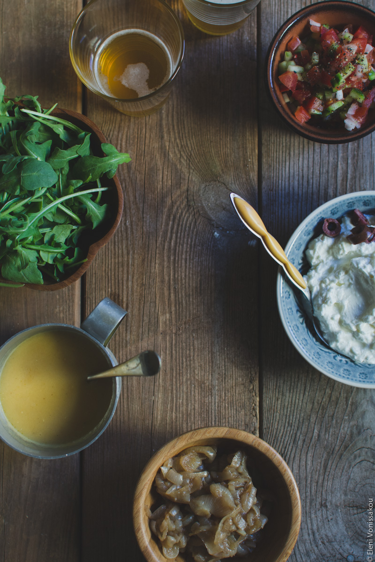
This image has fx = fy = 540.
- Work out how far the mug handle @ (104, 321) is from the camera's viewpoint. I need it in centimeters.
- 41.6 centimeters
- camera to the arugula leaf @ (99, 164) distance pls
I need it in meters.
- 0.402 meters
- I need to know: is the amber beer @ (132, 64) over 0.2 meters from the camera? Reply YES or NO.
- YES
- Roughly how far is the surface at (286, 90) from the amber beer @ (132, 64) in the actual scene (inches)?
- 5.1 inches
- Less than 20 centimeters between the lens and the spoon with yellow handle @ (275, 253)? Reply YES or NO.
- NO
